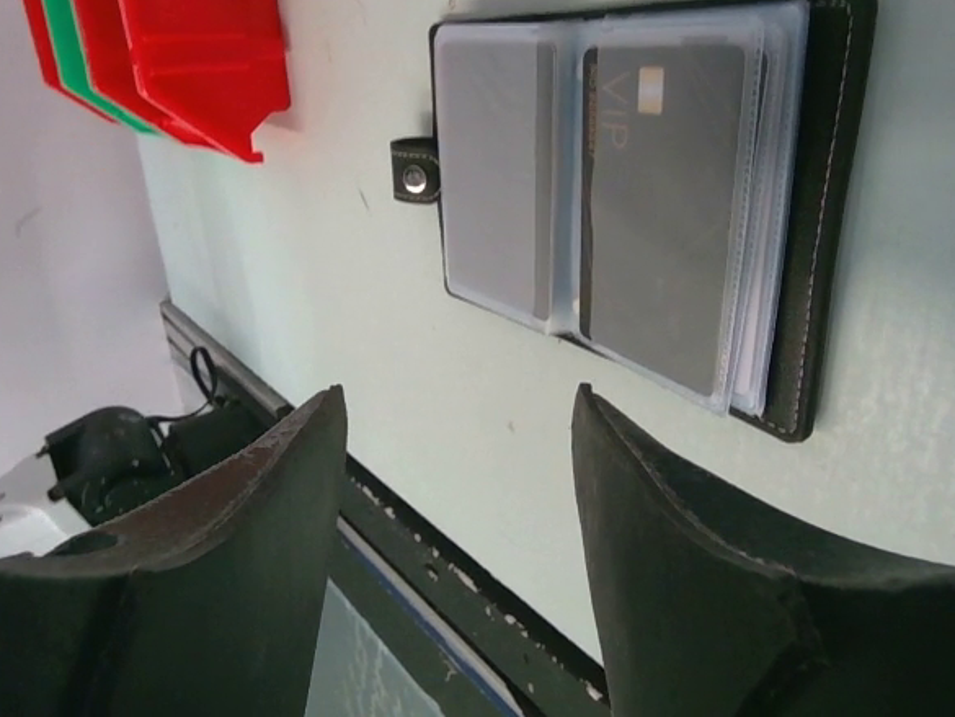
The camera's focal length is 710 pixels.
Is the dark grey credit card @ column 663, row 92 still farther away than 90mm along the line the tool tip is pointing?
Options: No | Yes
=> No
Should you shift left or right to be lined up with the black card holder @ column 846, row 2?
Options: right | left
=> right
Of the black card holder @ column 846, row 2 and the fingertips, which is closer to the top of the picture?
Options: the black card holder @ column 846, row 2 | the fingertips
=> the black card holder @ column 846, row 2
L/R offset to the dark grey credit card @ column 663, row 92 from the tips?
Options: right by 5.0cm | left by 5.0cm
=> right by 5.0cm
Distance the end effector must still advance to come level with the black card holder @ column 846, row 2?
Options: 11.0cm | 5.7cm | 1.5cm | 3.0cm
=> 5.7cm
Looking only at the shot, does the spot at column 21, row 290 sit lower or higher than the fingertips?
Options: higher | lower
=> higher
